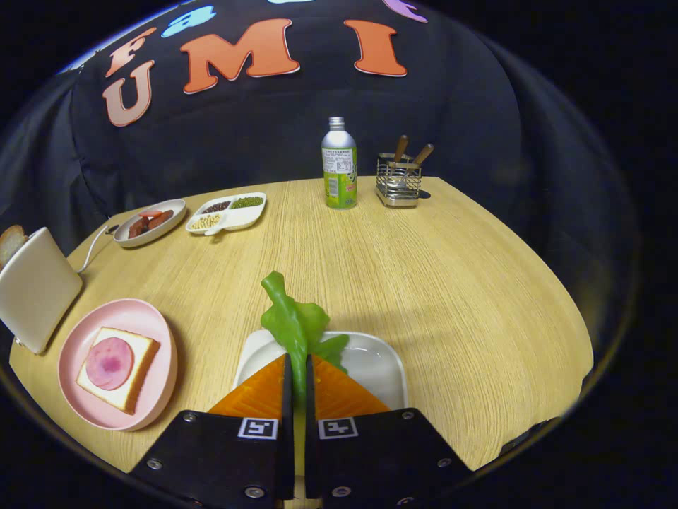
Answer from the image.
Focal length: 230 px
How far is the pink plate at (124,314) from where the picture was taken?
18.9 cm.
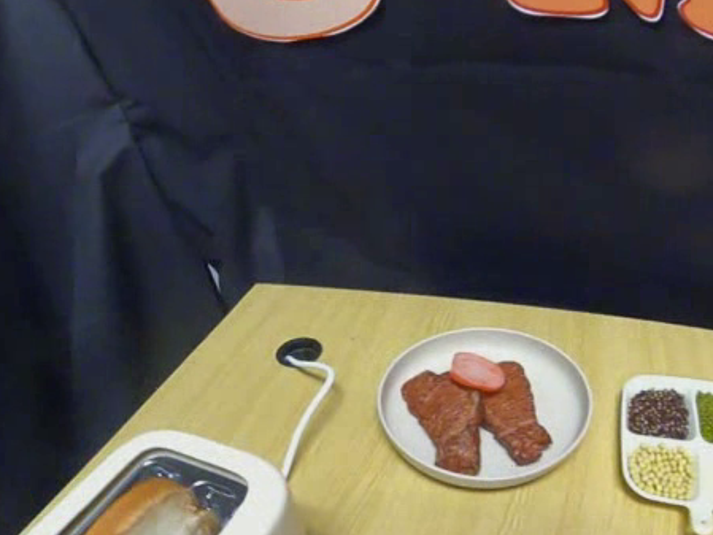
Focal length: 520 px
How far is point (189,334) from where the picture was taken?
100.5 cm.
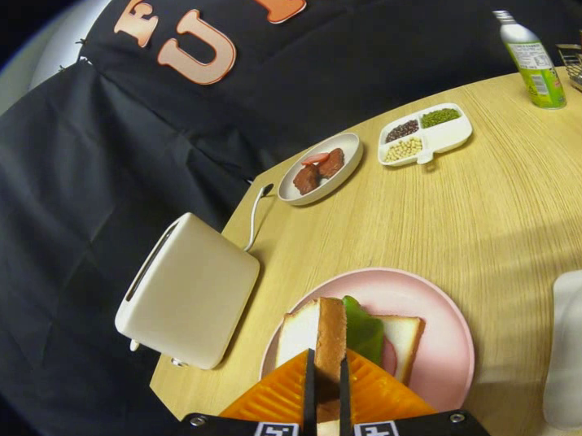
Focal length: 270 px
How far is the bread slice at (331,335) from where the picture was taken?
13.0 cm.
